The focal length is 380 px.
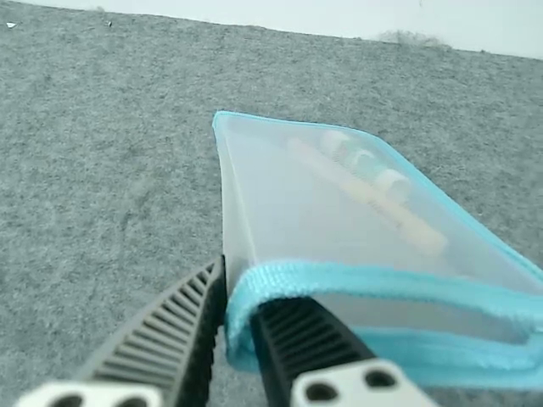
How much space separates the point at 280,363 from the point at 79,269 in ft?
0.564

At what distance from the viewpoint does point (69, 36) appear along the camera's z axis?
0.329 m

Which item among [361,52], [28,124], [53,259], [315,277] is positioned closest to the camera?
[315,277]

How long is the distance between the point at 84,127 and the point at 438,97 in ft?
0.863

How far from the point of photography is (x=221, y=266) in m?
0.126

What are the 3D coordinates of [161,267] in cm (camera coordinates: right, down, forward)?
(-6.2, 3.5, 21.7)

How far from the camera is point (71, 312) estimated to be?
0.204m

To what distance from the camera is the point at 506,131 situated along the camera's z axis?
27.5 centimetres

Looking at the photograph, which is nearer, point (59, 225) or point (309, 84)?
point (59, 225)

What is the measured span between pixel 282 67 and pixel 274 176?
14.3cm

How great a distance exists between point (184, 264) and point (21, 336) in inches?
3.49

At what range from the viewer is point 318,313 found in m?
0.099

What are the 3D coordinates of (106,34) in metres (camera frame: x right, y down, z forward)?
(-0.141, -0.147, 0.331)

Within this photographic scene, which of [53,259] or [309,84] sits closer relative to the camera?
[53,259]

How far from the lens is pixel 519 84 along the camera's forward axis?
30.4 centimetres

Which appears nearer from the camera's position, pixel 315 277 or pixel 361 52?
pixel 315 277

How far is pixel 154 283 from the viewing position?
0.696 feet

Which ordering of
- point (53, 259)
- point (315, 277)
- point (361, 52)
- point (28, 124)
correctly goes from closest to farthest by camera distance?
point (315, 277), point (53, 259), point (28, 124), point (361, 52)

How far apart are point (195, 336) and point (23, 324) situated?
0.522 ft

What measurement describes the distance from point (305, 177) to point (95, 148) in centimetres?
15.2

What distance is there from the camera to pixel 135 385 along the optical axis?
0.075 metres

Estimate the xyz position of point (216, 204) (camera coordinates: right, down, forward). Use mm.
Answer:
(-34, 0, 239)

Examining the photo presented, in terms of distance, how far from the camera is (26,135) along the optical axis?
0.270 meters
